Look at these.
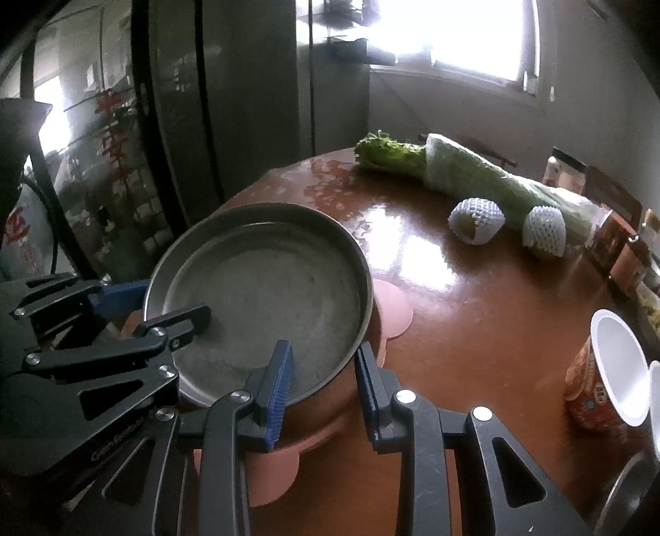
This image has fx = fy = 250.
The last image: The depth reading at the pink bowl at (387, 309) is 15 centimetres.
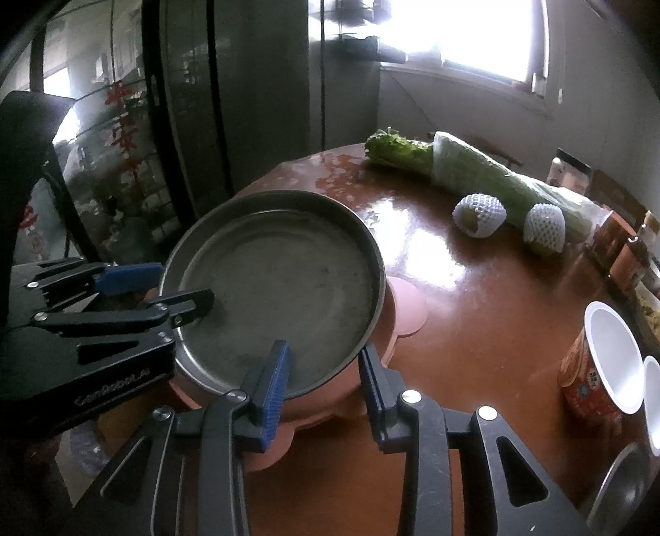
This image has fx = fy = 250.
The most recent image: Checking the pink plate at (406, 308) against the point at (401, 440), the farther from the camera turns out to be the pink plate at (406, 308).
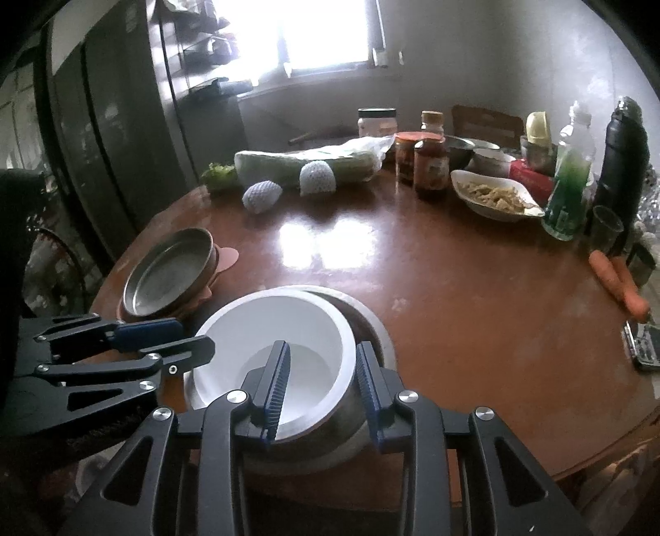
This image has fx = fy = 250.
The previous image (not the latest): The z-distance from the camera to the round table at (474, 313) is 19 centimetres.
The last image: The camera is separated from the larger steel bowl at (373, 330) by 17 centimetres.
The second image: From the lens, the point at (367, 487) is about 11 centimetres away.
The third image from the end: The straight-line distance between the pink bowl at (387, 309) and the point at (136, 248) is 158 centimetres.
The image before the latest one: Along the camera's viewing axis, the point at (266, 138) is 84 centimetres out.
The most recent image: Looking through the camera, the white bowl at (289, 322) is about 18 centimetres away.
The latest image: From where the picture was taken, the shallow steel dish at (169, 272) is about 28 centimetres away.
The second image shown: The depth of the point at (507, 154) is 88 centimetres.
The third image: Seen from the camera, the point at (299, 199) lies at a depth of 45 centimetres.
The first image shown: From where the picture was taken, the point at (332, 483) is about 11 centimetres away.
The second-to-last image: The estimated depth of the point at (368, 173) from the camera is 39 centimetres.
